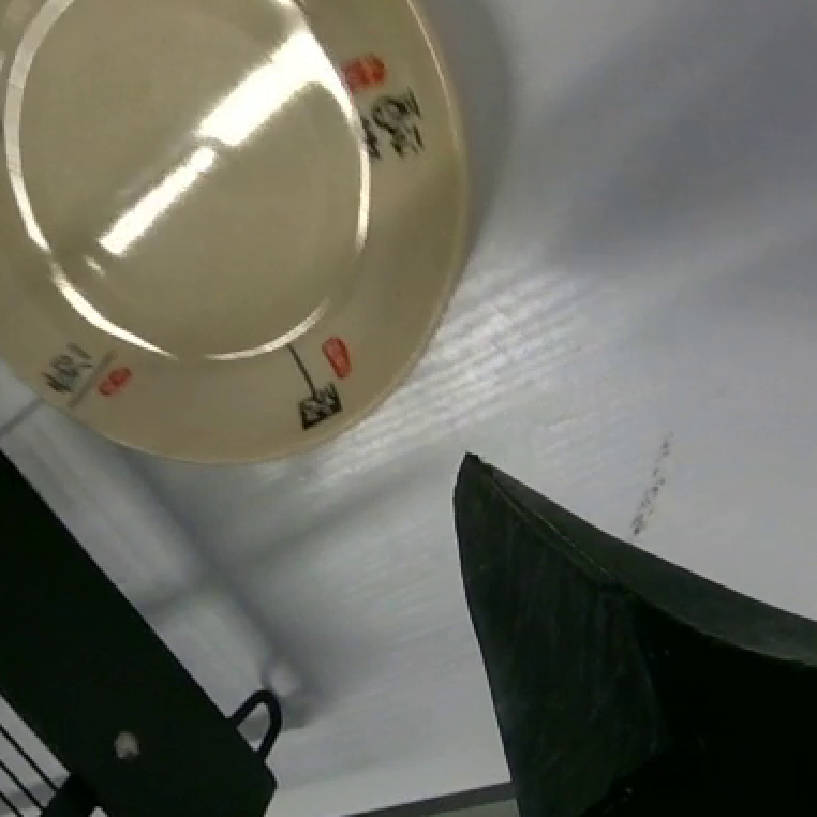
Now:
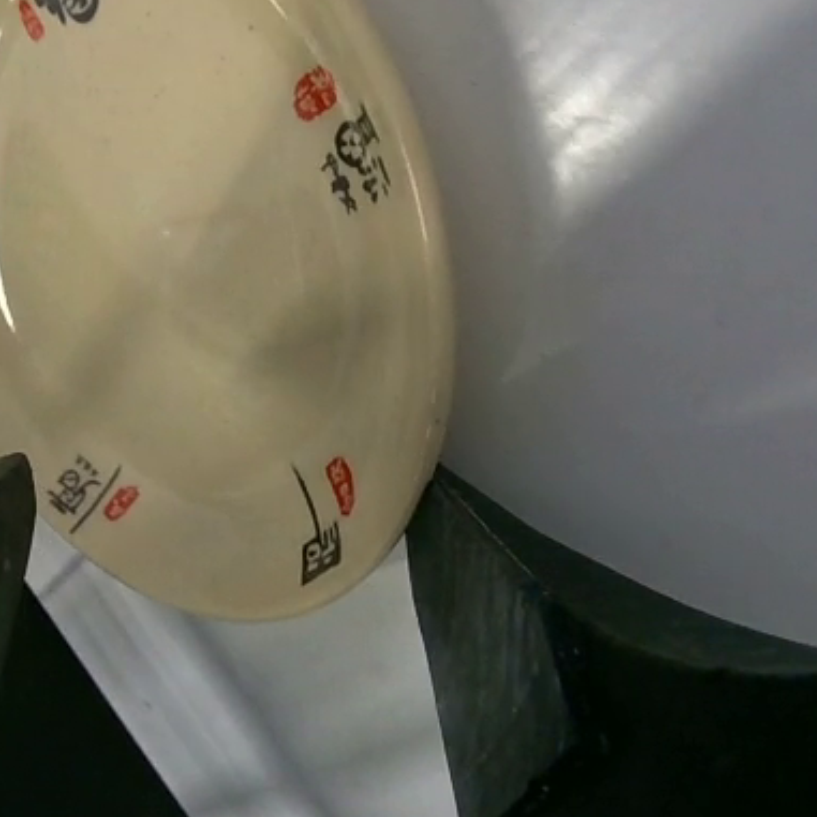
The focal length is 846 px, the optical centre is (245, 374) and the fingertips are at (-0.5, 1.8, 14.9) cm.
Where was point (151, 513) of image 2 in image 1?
[144, 388]
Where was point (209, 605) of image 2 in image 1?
[204, 455]
